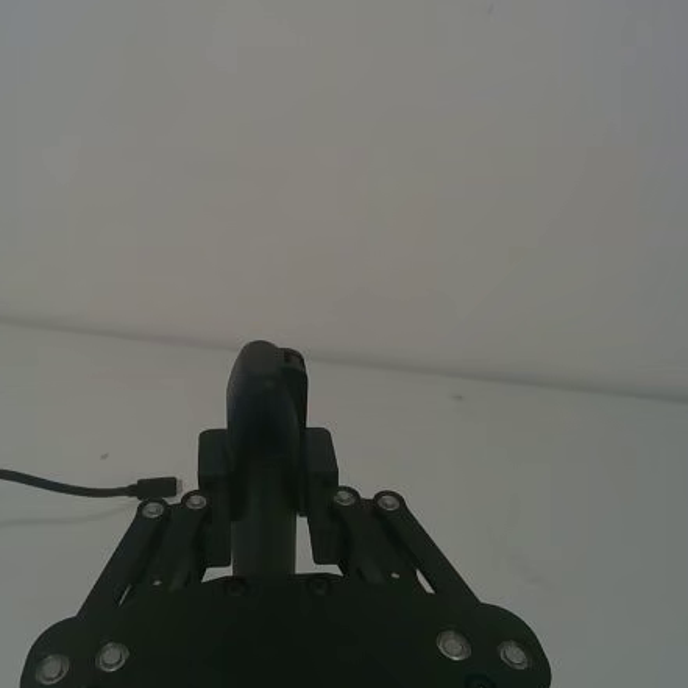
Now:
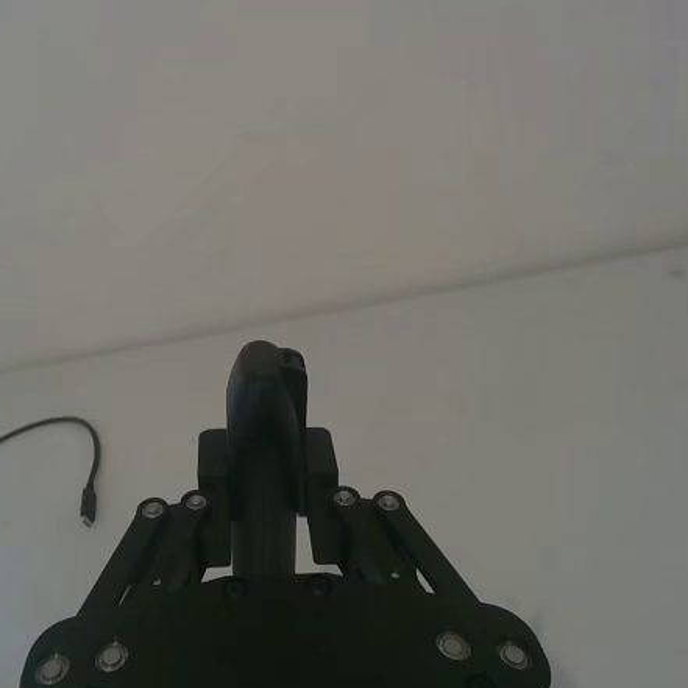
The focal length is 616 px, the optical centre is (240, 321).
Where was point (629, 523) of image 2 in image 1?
hidden
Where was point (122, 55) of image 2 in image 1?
[58, 5]
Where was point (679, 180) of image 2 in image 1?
[487, 307]
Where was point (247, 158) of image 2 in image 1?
[143, 152]
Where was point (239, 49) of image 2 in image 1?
[173, 49]
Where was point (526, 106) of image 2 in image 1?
[395, 202]
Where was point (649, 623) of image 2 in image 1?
hidden
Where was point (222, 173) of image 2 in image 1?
[114, 157]
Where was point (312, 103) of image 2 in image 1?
[221, 126]
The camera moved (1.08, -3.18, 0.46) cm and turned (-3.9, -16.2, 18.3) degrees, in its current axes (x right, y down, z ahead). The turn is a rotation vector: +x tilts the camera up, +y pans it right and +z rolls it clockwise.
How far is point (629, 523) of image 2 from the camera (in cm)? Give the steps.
Same point in image 1: hidden, so can't triangulate
Depth by eye ≈ 30.0 cm
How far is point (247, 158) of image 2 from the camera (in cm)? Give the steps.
Same point in image 1: (143, 152)
Lens distortion: small
Corrected for the turn = (143, 152) rotated by (3.9, 16.2, -18.3) degrees = (260, 121)
Disparity in y = 121 - 158 = -37 px
Pixels from centre = 121 - 321 = -200 px
Depth = (focal length × move down - pixels from centre × move ahead) / disparity = (616 × (-3.18) - (-200) × 0.46) / (-37) = (-1958.88 - (-92)) / (-37) = -1866.88 / (-37) = 50.5 cm
